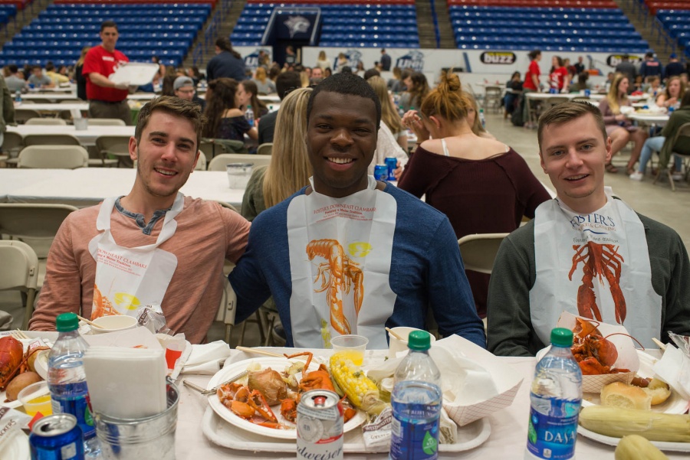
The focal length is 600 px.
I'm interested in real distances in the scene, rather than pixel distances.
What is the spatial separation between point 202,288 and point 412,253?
710mm

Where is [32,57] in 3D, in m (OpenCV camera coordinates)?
(-10.27, -5.67, 19.64)

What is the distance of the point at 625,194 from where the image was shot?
23.1 feet

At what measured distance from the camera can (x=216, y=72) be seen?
27.9 ft

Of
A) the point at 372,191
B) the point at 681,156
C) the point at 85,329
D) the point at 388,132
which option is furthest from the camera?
the point at 681,156

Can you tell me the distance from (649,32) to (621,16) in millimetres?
1292

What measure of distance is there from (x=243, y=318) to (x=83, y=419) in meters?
1.00

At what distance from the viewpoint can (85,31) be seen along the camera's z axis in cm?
2075

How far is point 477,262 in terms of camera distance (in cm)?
267

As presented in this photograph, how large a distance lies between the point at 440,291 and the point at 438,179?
51.6 inches

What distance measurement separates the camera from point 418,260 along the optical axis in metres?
1.78

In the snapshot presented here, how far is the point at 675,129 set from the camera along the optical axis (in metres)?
6.82

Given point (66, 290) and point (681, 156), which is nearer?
point (66, 290)

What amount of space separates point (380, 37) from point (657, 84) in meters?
9.89

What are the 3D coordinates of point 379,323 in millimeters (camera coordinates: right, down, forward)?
(103, 276, 1763)

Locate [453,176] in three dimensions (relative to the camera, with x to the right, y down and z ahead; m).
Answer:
(0.54, -0.27, 2.97)

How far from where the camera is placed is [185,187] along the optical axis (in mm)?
3527

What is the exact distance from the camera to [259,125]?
17.3ft

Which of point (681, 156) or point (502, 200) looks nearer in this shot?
point (502, 200)

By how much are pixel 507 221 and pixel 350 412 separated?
1.98 m

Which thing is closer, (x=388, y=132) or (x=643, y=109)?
(x=388, y=132)

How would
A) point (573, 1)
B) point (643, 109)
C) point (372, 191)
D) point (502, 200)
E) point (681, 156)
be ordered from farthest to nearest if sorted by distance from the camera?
point (573, 1) > point (643, 109) > point (681, 156) > point (502, 200) > point (372, 191)

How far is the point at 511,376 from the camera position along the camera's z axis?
1.27 metres
